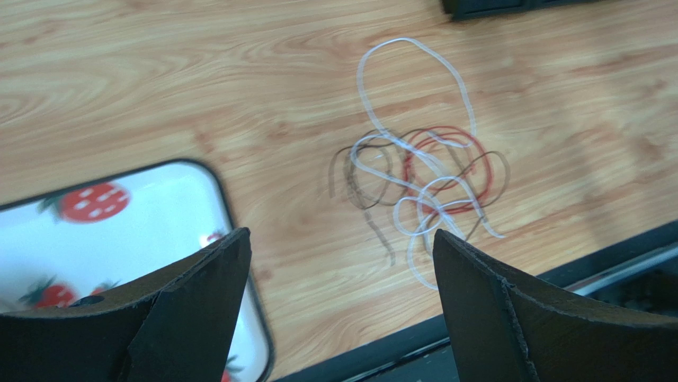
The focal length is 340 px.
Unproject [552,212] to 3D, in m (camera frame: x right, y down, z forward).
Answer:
(0.290, 0.025, 0.474)

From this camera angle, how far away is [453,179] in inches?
17.76

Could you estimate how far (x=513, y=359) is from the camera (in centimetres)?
7.9

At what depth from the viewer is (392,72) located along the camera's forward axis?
45.1cm

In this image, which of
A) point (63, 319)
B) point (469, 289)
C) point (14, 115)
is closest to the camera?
point (63, 319)

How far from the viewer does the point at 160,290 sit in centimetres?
8.0

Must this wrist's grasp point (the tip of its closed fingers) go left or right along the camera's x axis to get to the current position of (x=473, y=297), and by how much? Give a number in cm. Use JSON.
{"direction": "right", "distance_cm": 3.9}

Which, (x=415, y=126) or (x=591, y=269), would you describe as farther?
(x=591, y=269)

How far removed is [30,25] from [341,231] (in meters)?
0.414

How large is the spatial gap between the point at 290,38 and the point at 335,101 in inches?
3.80

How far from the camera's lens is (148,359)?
0.071 m

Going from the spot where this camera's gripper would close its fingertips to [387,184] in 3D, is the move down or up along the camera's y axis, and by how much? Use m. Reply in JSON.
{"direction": "up", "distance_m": 0.031}

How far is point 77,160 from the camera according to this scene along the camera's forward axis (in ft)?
1.213

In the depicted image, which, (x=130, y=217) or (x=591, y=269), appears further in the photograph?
(x=591, y=269)

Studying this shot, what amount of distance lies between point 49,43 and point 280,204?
31.0cm

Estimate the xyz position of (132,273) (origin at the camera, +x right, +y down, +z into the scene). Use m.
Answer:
(-0.226, 0.085, 0.365)

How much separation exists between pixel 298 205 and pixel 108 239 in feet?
0.676

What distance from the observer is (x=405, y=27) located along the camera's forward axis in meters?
0.462

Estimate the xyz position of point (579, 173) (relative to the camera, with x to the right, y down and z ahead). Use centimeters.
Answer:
(33.9, -3.0, 49.0)

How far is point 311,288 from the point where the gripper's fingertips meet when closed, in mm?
272

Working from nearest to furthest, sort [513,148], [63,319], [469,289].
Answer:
1. [63,319]
2. [469,289]
3. [513,148]

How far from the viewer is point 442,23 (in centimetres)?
47.3

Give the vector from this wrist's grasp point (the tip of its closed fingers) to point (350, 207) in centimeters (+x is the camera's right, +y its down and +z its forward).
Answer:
(0.9, -0.2, 27.3)

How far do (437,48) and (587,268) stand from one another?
373mm

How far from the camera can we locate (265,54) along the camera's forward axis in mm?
421

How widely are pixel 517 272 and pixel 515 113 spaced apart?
0.450m

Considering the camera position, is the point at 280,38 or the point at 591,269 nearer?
the point at 280,38
